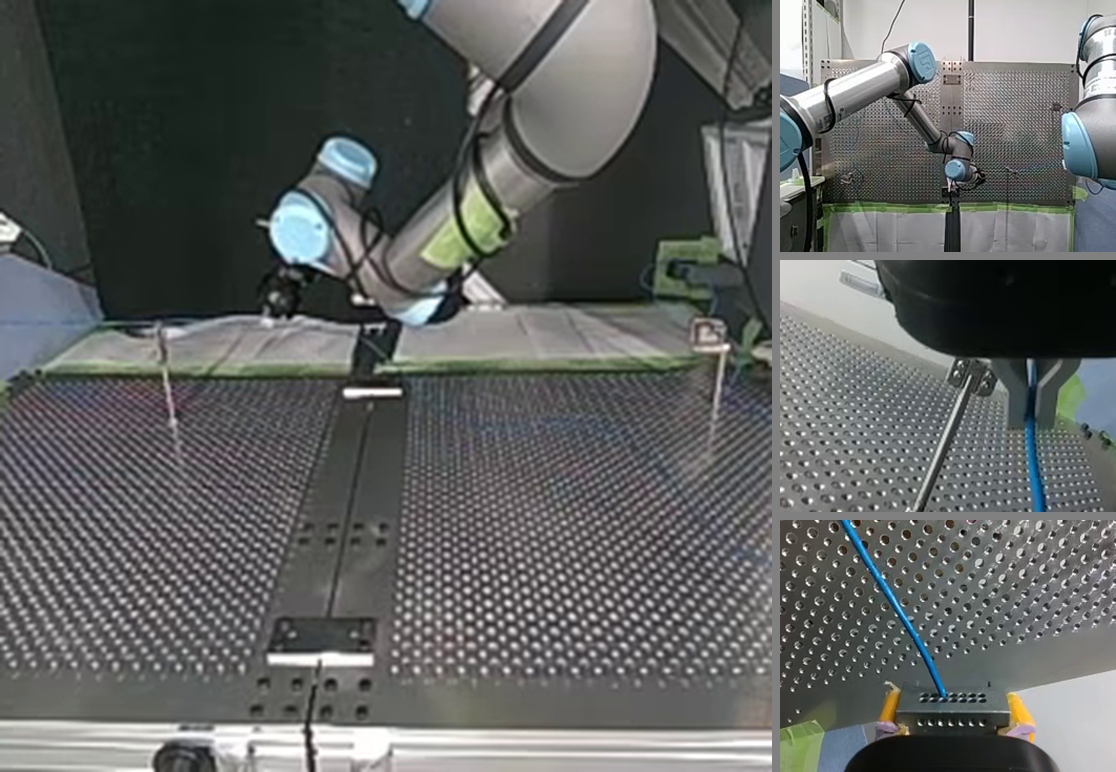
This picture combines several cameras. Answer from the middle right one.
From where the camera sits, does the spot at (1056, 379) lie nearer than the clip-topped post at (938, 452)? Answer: Yes.
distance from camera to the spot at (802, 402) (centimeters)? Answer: 46.4
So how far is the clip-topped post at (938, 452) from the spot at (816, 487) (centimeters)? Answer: 9.0
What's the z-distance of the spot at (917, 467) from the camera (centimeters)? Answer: 42.8
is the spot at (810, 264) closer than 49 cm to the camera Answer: No.
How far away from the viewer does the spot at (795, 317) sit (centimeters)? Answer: 69.2
